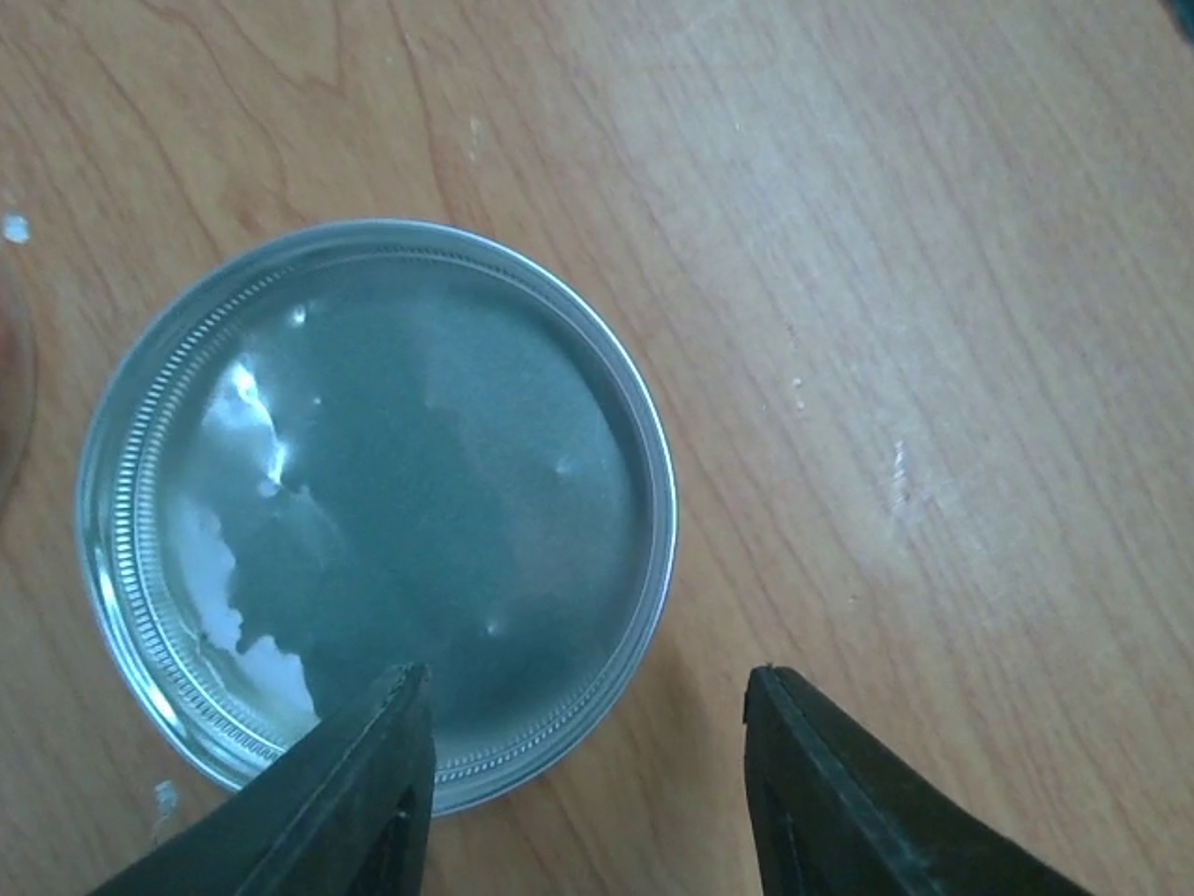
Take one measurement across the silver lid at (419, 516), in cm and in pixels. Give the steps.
Real size ≈ 9.6 cm
Opposite edges: (78, 474), (676, 548)
Size in the image = √((676 - 78)² + (548 - 474)²) = 603 px
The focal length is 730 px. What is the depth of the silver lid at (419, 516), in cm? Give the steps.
Depth = focal length × real size / size in the image = 730 × 9.6 / 603 = 11.6 cm
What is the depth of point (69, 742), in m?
0.116
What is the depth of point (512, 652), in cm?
11.5
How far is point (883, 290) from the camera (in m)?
0.119
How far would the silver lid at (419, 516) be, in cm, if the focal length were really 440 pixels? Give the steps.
Depth = focal length × real size / size in the image = 440 × 9.6 / 603 = 7.0 cm
